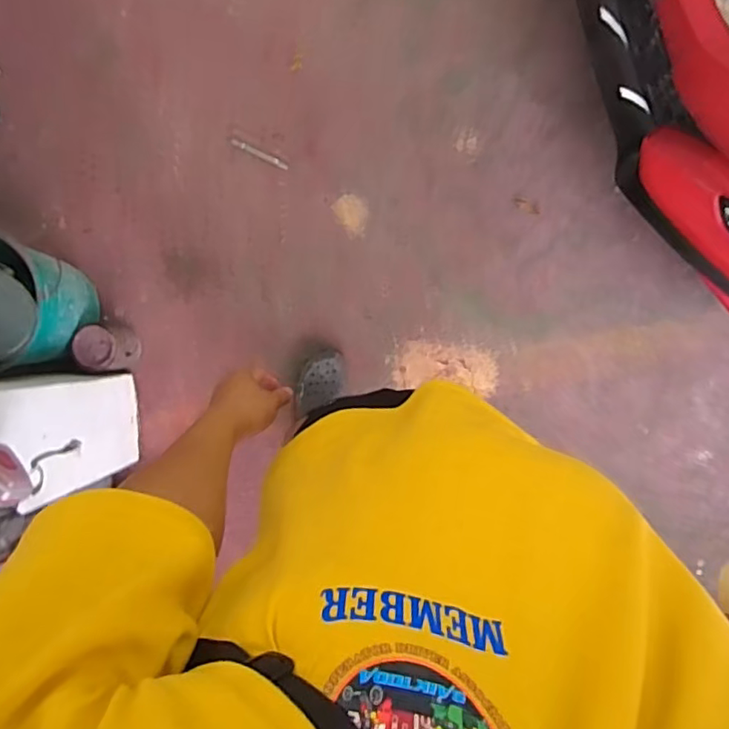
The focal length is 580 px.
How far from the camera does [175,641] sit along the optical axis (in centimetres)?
24.8

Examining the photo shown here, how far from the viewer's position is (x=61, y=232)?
1438 mm

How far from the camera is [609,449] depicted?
4.585 feet

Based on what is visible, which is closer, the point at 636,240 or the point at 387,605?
the point at 387,605

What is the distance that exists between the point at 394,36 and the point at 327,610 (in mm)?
1435

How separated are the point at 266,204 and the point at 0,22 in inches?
31.44

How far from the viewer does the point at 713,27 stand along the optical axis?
89.1 centimetres

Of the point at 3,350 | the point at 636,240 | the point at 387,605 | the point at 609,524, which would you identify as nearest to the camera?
the point at 387,605

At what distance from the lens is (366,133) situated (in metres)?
1.395

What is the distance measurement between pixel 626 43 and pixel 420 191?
0.503 metres

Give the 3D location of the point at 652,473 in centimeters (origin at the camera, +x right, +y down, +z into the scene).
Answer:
(70.1, 26.4, 140.2)

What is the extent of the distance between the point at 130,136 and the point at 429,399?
3.996ft

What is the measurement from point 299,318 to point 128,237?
0.469m

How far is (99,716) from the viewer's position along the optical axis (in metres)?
0.186

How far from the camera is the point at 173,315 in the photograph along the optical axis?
57.03 inches

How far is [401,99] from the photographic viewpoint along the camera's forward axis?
4.542 ft

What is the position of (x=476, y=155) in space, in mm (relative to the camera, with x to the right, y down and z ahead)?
(270, -502, 1386)

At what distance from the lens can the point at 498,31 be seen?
4.542 ft

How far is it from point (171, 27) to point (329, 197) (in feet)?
1.810

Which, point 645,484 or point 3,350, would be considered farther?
point 645,484

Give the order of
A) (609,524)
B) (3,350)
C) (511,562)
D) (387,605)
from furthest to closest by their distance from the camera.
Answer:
(3,350) > (609,524) > (511,562) > (387,605)

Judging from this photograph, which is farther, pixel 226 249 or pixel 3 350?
pixel 226 249

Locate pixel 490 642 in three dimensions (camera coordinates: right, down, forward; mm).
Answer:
(52, 114, 238)
